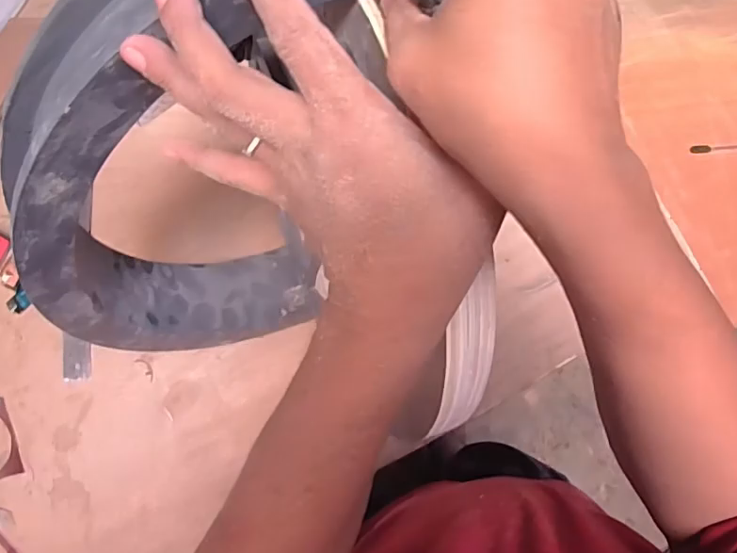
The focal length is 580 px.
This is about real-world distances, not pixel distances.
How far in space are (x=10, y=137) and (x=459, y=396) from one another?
31.8 cm

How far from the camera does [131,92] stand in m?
0.24

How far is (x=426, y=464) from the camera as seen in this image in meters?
1.40

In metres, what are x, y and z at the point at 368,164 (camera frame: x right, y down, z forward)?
(0.000, -0.042, 0.216)

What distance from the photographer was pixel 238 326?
0.58 metres

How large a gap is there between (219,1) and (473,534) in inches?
13.08

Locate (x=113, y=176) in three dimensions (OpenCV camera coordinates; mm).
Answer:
(-334, -130, 698)

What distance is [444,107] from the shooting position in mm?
193

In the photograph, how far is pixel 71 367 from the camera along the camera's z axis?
0.63m

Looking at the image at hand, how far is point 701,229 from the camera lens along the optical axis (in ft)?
2.32

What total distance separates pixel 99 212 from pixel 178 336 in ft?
0.90

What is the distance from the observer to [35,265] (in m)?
0.32

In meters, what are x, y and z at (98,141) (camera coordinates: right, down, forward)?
(-0.135, -0.067, 0.262)

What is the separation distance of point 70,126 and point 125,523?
1.678 ft

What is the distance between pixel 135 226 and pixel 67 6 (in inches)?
18.56

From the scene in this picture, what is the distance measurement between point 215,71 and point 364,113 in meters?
0.06

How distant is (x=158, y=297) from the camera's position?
52.8 cm

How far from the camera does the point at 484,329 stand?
29.8 cm
